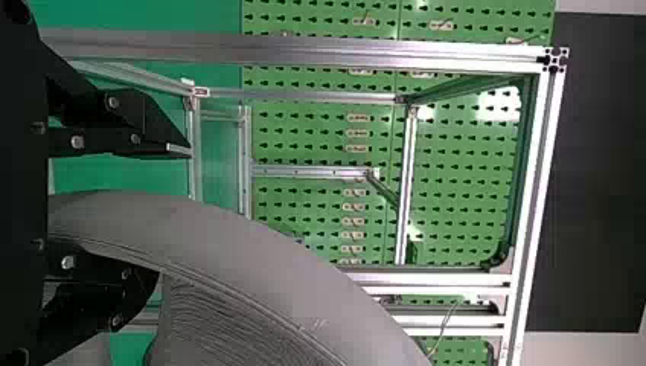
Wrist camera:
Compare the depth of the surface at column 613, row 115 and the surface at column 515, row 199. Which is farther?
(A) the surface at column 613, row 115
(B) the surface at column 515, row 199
(A) the surface at column 613, row 115
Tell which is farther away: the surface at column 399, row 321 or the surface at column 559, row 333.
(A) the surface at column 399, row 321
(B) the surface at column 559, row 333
(B) the surface at column 559, row 333
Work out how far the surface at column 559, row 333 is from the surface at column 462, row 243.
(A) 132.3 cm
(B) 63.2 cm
(B) 63.2 cm
